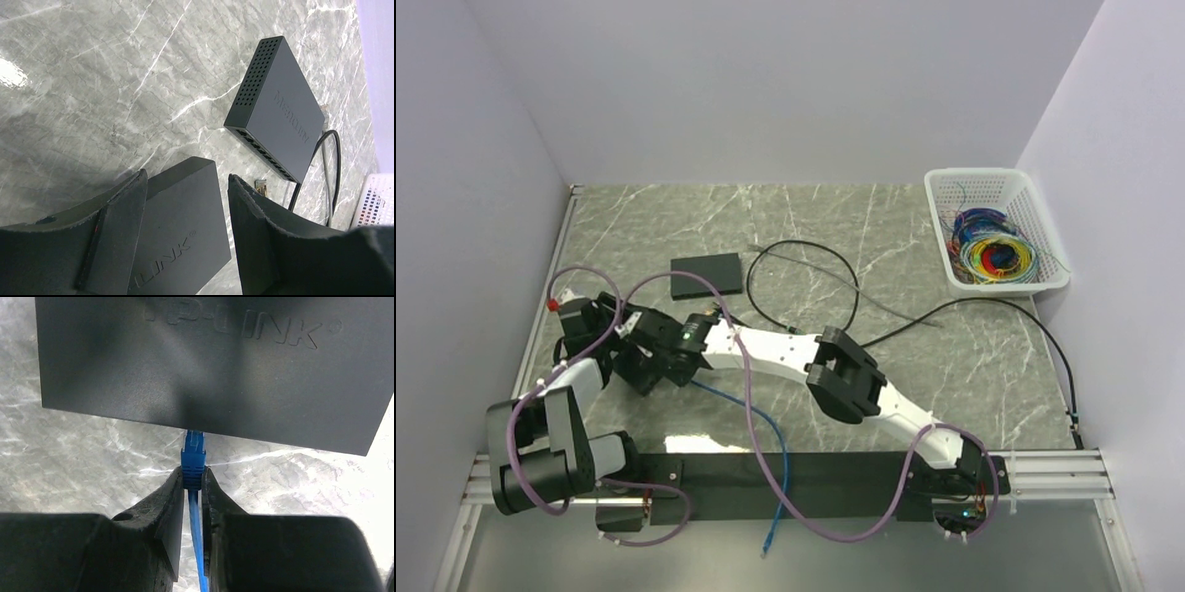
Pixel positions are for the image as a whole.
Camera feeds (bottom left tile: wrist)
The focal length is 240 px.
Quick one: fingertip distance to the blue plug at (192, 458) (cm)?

approx 2.2 cm

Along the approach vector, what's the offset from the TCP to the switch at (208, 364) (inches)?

Estimated 0.4 in.

